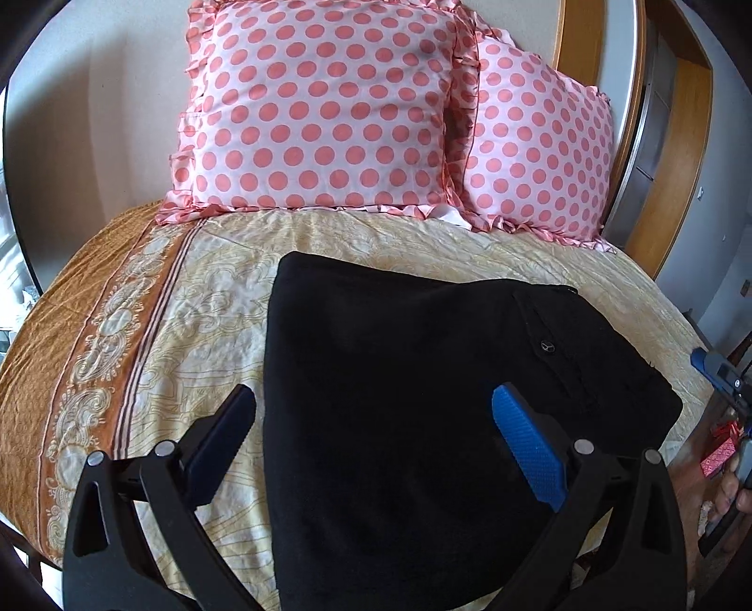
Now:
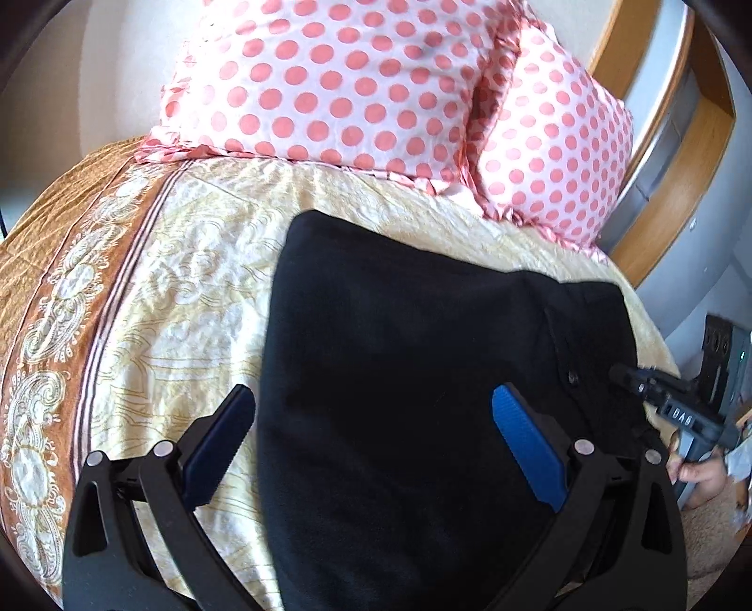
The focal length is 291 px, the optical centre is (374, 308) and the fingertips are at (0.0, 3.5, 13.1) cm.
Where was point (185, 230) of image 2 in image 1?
[204, 277]
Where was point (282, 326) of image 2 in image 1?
[277, 340]
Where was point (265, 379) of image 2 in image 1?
[266, 382]
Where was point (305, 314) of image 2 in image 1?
[296, 330]
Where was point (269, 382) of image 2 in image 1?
[269, 383]
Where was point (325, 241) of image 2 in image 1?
[307, 273]
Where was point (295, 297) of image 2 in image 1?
[286, 318]
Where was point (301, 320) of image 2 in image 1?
[294, 335]
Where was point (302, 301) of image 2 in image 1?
[292, 321]
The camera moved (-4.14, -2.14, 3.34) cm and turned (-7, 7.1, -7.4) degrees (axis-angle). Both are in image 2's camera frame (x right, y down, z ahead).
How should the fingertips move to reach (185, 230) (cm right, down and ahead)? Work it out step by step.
Match in image 1: (204, 277)
Lens distortion: too large to triangulate
Depth by eye ≈ 19.9 cm
Right of the camera ≈ -15.8 cm
Down from the camera ≈ -6.5 cm
From the fingertips = (right, down, depth) − fingertips = (-15.8, -6.5, 19.9) − (0.0, 3.5, 13.1) = (-15.8, -10.0, 6.8) cm
Would closing now pinch that exact spot? no
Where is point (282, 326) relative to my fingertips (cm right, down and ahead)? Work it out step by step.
Match in image 1: (277, 340)
Lens distortion: small
With the camera's turn undone = (277, 340) rotated by (7, -7.1, 7.4) degrees = (234, 289)
Parallax in x = 234 − 282 = -48 px
Pixels from centre = 234 − 374 = -140 px
Depth = (focal length × move right − pixels from centre × move ahead) ÷ parallax = (291 × (-4.14) − (-140) × 3.34) ÷ (-48) = (-1204.74 − (-467.6)) ÷ (-48) = -737.14 ÷ (-48) = 15.4 cm
Right of the camera ≈ -5.1 cm
Down from the camera ≈ 1.0 cm
From the fingertips = (right, down, depth) − fingertips = (-5.1, 1.0, 15.4) − (0.0, 3.5, 13.1) = (-5.1, -2.5, 2.3) cm
Would closing now pinch that exact spot? no
